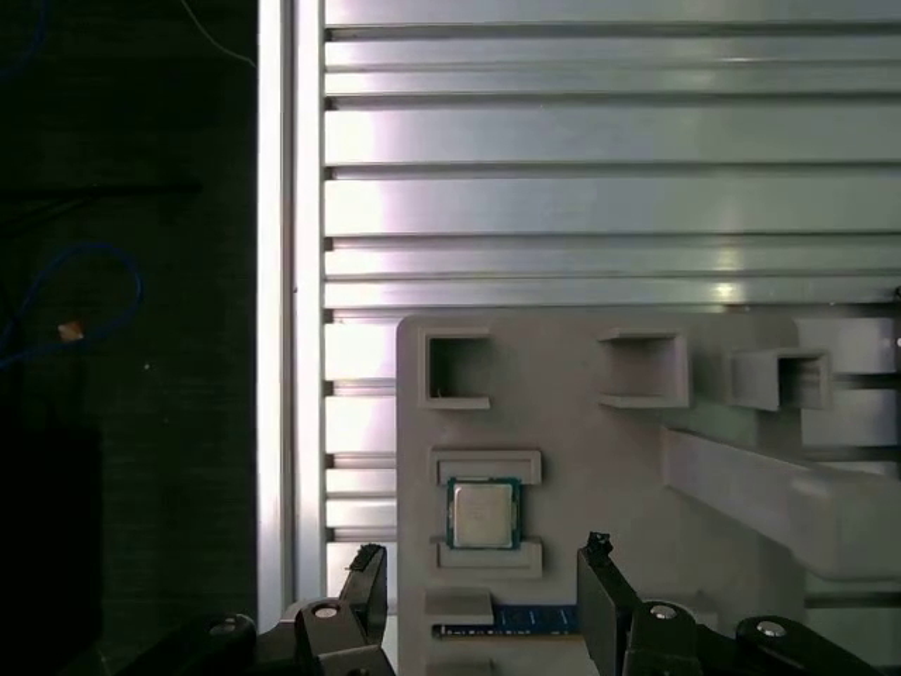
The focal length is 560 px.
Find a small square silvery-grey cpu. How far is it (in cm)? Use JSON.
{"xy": [483, 507], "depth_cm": 28.5}
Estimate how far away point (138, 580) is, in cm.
116.4
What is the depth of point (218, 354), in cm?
117.7
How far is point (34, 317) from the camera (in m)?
1.183
